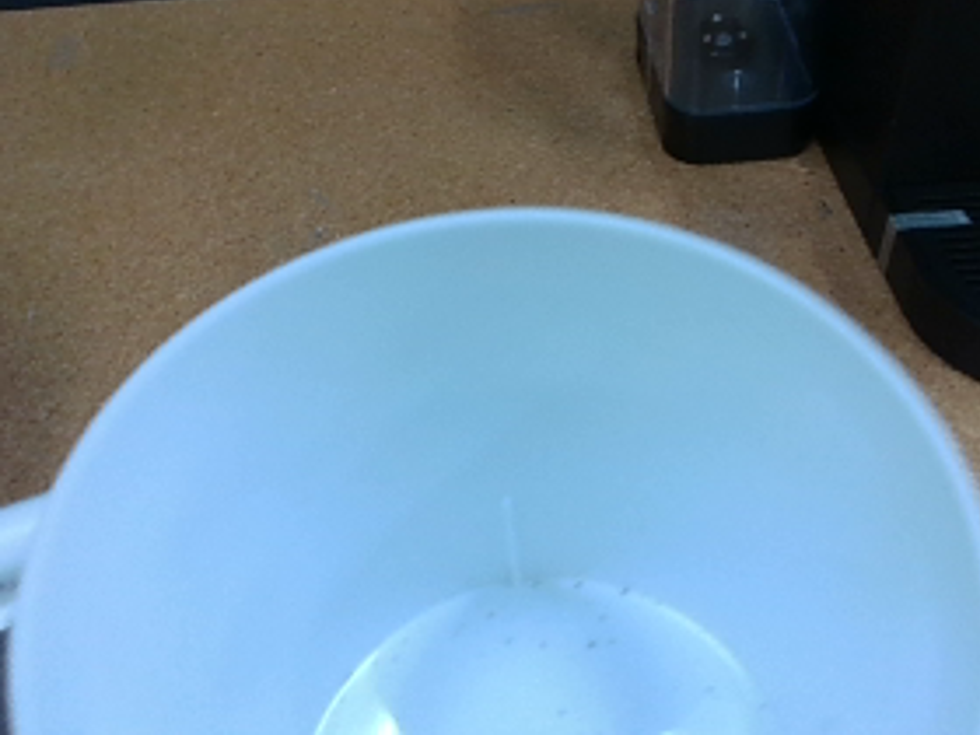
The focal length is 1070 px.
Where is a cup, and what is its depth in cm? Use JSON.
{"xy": [526, 491], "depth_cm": 13.6}
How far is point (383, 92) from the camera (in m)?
0.58
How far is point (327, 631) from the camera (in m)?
0.13
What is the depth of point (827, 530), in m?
0.10
